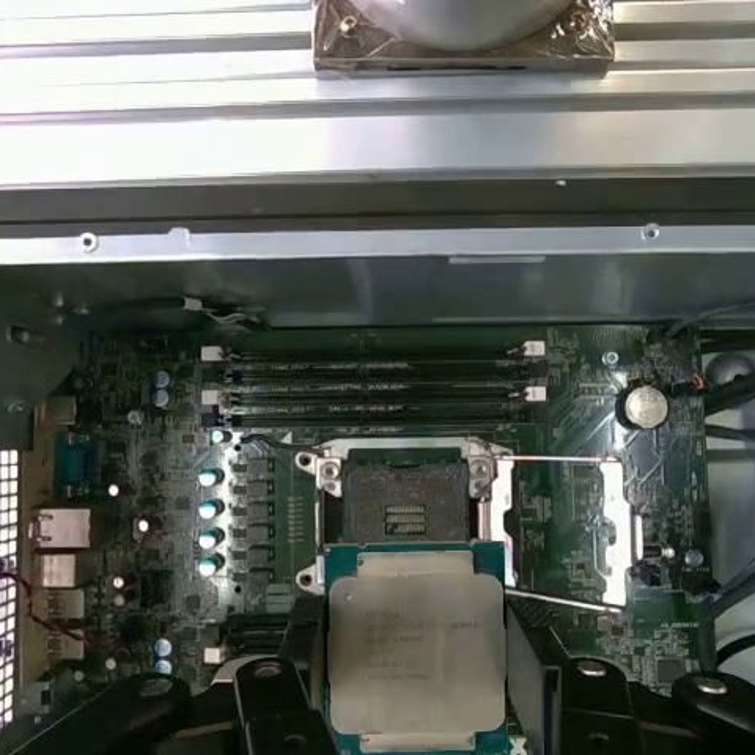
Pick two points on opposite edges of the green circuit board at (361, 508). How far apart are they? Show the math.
Real size ≈ 28.4 cm
Endpoints: (92, 508), (707, 508)
Apparent size = 707 - 92 = 615 px
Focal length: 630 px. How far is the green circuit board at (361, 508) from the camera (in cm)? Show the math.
Depth = focal length * real size / apparent size = 630 * 28.4 / 615 = 29.1 cm
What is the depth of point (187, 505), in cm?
29.6
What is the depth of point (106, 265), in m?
0.158
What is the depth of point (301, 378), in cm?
29.8
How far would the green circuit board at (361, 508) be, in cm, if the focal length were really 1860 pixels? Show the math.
Depth = focal length * real size / apparent size = 1860 * 28.4 / 615 = 85.9 cm
